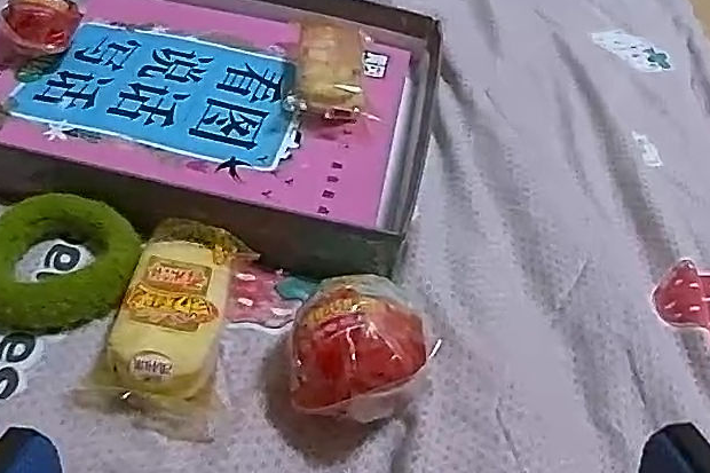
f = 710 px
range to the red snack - 9.1 in
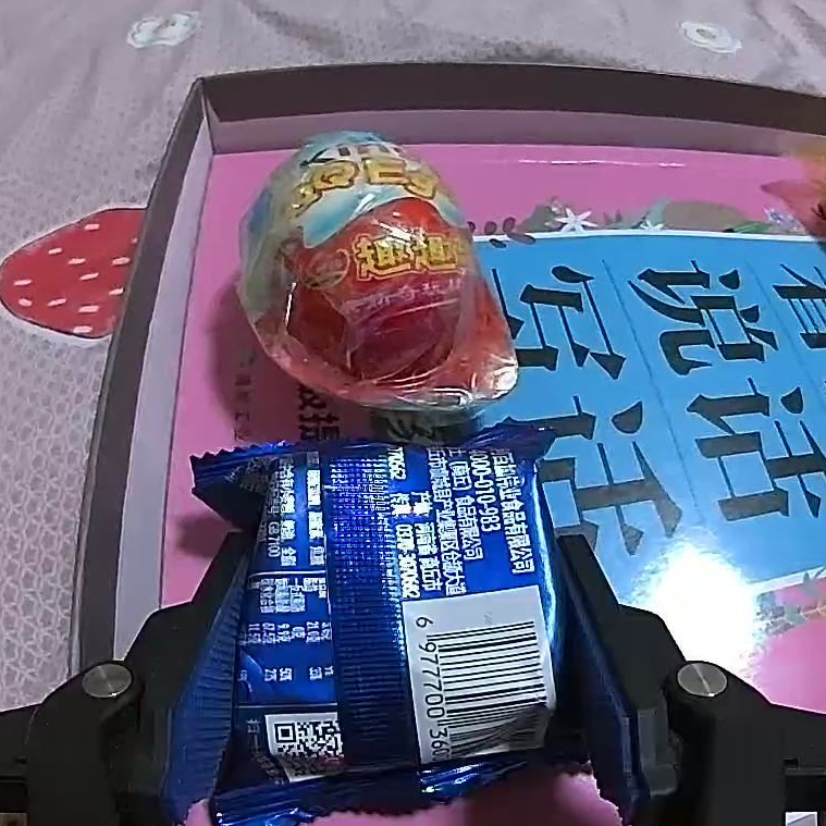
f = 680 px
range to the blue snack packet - 4.1 in
